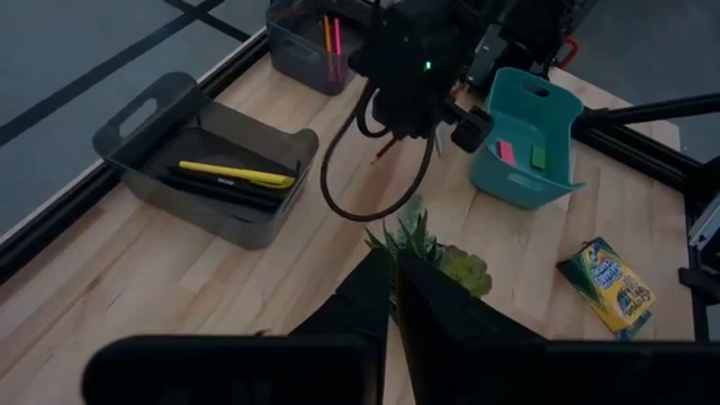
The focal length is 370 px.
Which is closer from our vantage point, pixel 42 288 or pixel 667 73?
pixel 42 288

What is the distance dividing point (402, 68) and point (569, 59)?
8.310 feet

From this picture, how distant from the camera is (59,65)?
152.0cm

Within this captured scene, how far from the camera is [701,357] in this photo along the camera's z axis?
35 millimetres

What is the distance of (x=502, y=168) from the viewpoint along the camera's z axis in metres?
0.465

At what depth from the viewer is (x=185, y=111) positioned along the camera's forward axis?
1.473ft

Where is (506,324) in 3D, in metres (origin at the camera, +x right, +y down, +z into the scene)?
(0.025, 0.021, 0.064)

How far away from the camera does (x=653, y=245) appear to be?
54.3 cm

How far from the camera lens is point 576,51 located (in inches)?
93.75

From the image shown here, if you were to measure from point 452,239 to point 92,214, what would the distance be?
1.376ft

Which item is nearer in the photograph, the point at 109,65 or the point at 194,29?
the point at 109,65

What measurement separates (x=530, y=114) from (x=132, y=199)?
590mm

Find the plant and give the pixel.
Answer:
[432, 253]

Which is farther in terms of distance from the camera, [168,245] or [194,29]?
[194,29]

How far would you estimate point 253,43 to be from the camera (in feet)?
1.835

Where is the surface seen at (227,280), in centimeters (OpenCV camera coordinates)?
(-14.3, 8.0, 38.7)

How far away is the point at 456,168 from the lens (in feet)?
1.759

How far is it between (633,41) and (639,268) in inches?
118.57
